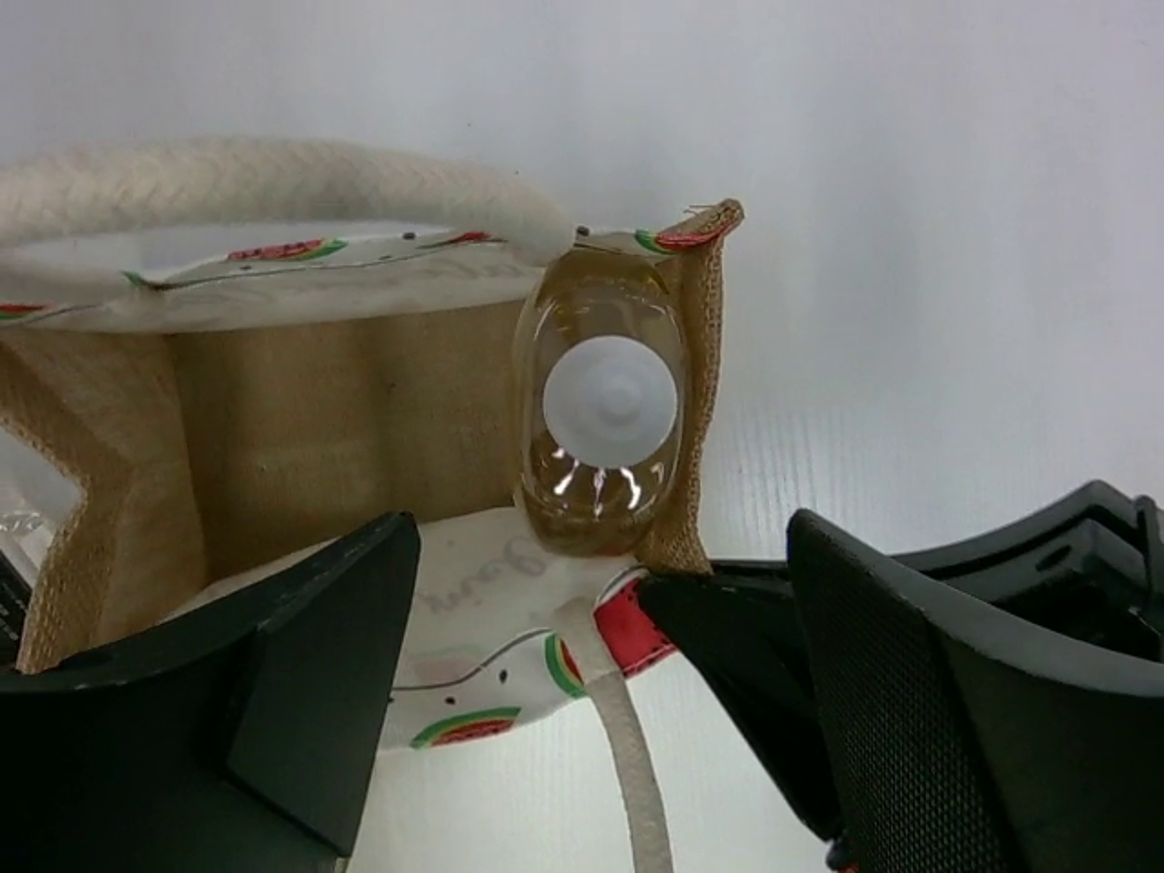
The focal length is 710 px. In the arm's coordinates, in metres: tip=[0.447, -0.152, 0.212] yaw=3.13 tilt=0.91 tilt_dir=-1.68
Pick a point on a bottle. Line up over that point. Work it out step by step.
Bottle: at (601, 350)
Where the gripper would land: (579, 515)
Offset right in the picture ~ 0.002 m
Offset up in the picture ~ 0.038 m
Picture right, in the arm's axes = (cos(yaw), sin(yaw)) = (cos(3.13), sin(3.13)) = (-1.000, 0.012)
Picture up, in the arm's axes = (-sin(yaw), cos(yaw)) = (-0.012, -1.000)
Move = offset right * picture right + offset up * picture up = 0.002 * (-1.000, 0.012) + 0.038 * (-0.012, -1.000) = (-0.002, -0.038) m
New position = tip + move = (0.447, -0.152) + (-0.002, -0.038) = (0.445, -0.190) m
Distance to move = sqrt((-0.002)**2 + (-0.038)**2) = 0.038 m
Lined up before moving (within 0.02 m)? 0.038 >= 0.02, so no
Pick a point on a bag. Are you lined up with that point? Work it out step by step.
Bag: at (208, 419)
Where the gripper would land: (579, 515)
Offset right in the picture ~ -0.152 m
Offset up in the picture ~ 0.033 m
Picture right, in the arm's axes = (cos(yaw), sin(yaw)) = (cos(3.13), sin(3.13)) = (-1.000, 0.012)
Picture up, in the arm's axes = (-sin(yaw), cos(yaw)) = (-0.012, -1.000)
Move = offset right * picture right + offset up * picture up = -0.152 * (-1.000, 0.012) + 0.033 * (-0.012, -1.000) = (0.152, -0.035) m
New position = tip + move = (0.447, -0.152) + (0.152, -0.035) = (0.599, -0.187) m
Distance to move = sqrt(0.152**2 + (-0.035)**2) = 0.156 m
Lined up (within 0.02 m)? 0.156 >= 0.02, so no
